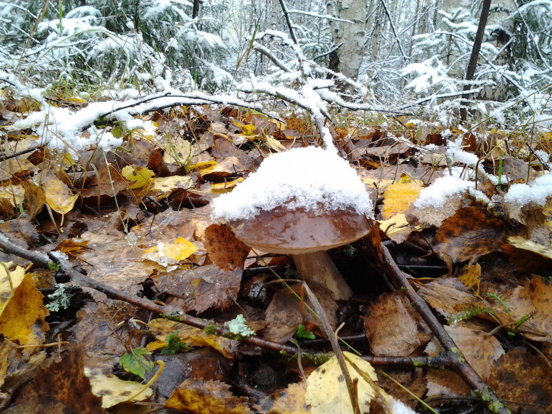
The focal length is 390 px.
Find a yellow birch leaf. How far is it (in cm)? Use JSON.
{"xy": [115, 388], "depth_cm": 17.9}
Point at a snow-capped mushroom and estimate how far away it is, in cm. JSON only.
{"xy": [300, 211], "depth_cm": 20.2}
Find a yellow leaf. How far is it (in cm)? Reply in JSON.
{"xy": [190, 337], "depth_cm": 21.0}
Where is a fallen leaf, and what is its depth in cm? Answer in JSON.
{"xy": [200, 288], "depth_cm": 24.5}
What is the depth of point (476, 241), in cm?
25.4
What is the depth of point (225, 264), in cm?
24.8
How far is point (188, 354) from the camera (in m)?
0.207
